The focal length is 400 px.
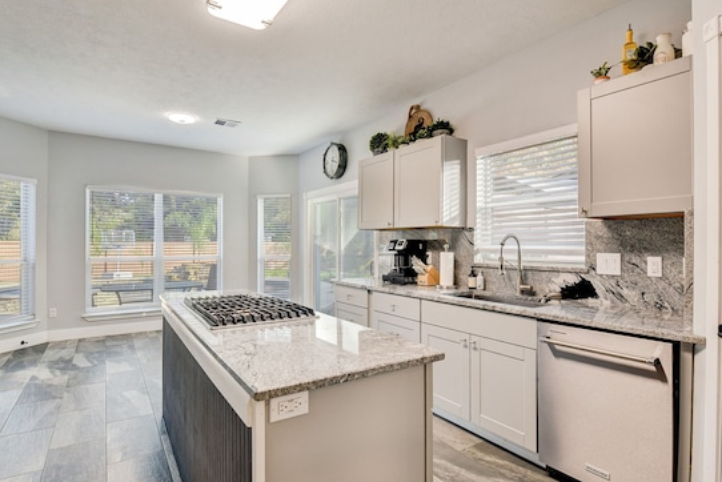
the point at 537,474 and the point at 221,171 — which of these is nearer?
the point at 537,474

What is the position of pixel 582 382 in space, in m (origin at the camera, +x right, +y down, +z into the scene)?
(1.13, 0.72, 2.07)

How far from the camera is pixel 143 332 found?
5.64 m

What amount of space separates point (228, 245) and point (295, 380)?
216 inches

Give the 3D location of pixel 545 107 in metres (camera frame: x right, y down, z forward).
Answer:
(1.30, -0.94, 2.87)

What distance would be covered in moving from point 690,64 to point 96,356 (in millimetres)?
5592

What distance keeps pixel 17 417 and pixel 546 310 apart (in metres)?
3.75

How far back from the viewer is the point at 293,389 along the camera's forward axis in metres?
1.14

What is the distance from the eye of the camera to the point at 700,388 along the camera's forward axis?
1.71 m

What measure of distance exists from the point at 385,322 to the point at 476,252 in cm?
96

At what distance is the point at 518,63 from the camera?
305 cm

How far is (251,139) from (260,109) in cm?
125

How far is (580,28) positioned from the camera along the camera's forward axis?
267cm

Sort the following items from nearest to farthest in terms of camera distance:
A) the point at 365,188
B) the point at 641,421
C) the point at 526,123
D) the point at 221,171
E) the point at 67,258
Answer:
the point at 641,421 → the point at 526,123 → the point at 365,188 → the point at 67,258 → the point at 221,171

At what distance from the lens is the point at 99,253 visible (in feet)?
17.7

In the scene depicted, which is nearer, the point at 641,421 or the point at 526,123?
the point at 641,421

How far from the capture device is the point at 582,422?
81.6 inches

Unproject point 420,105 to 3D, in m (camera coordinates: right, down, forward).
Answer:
(0.57, -1.32, 3.95)

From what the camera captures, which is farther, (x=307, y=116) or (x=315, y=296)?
(x=315, y=296)

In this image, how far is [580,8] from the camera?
2508 millimetres

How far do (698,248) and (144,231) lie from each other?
6.04 metres

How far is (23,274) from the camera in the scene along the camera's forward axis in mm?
4836

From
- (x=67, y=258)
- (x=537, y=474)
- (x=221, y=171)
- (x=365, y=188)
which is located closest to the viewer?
(x=537, y=474)
